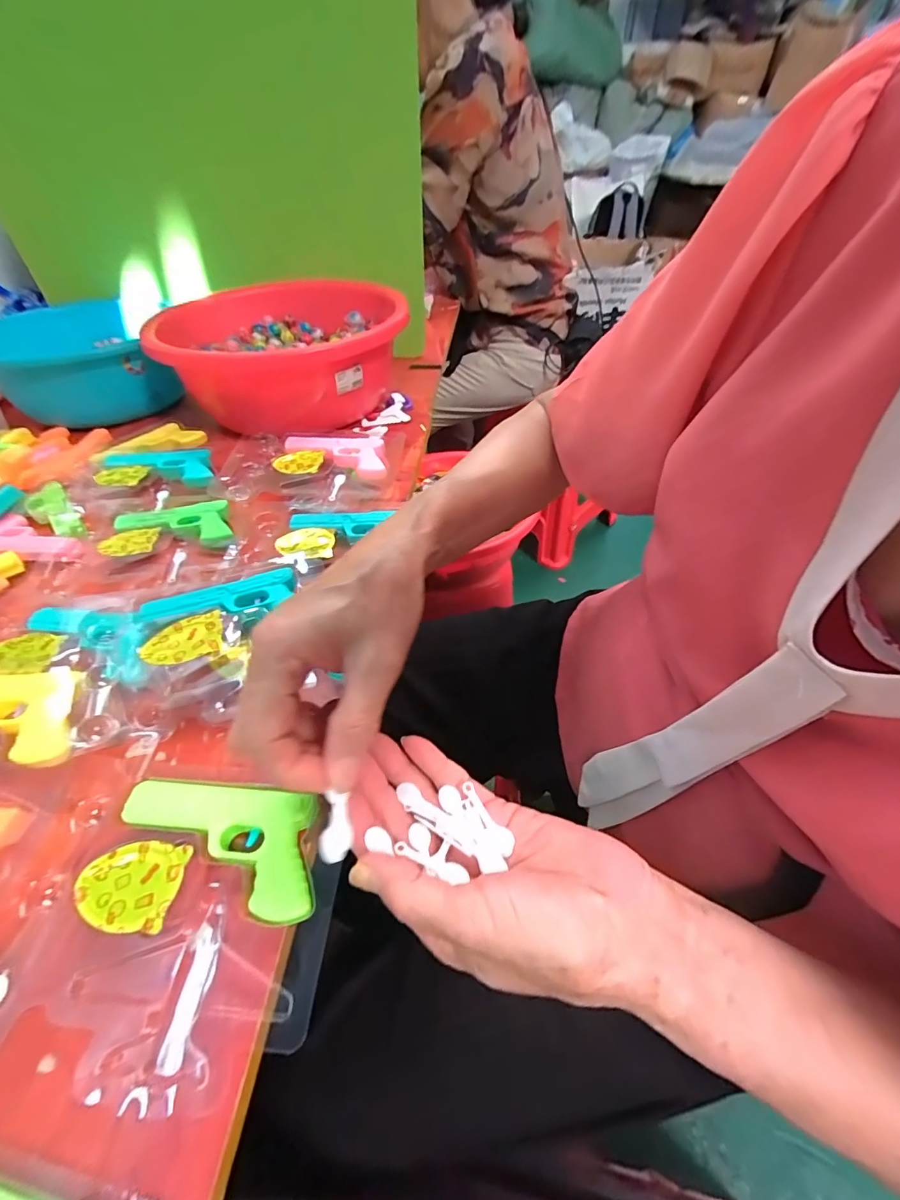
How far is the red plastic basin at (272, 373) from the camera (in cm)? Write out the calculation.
Endpoints: (138, 338), (409, 323)
Actual size ≈ 36.3 cm
Apparent size = √((409 - 138)² + (338 - 323)²) = 271 px
Focal length ≈ 450 px
Depth = focal length × actual size / apparent size = 450 × 36.3 / 271 = 60.3 cm
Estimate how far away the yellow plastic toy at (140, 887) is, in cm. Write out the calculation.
Endpoints: (72, 887), (181, 887)
Actual size ≈ 5.6 cm
Apparent size = 181 - 72 = 109 px
Depth = focal length × actual size / apparent size = 450 × 5.6 / 109 = 23.1 cm
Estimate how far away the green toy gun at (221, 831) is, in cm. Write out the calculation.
Endpoints: (120, 817), (317, 817)
Actual size ≈ 10.8 cm
Apparent size = 317 - 120 = 197 px
Depth = focal length × actual size / apparent size = 450 × 10.8 / 197 = 24.7 cm
